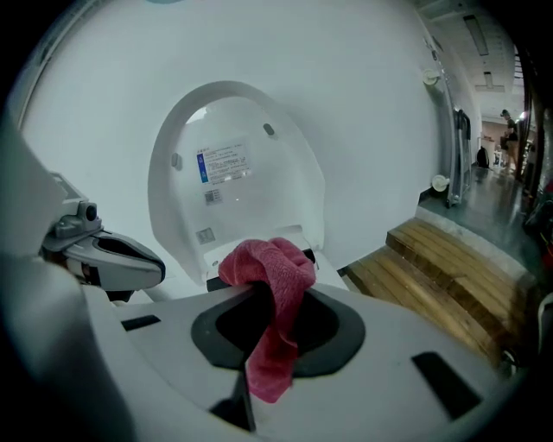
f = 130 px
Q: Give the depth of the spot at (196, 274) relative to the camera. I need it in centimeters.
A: about 33.6 cm
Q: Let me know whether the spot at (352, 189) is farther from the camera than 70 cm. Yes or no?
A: no
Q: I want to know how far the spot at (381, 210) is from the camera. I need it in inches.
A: about 24.6 in
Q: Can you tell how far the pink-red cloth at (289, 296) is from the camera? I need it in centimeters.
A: about 8.3 cm
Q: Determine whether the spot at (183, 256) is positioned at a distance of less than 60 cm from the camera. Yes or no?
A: yes
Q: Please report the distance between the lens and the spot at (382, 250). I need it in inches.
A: about 28.7 in
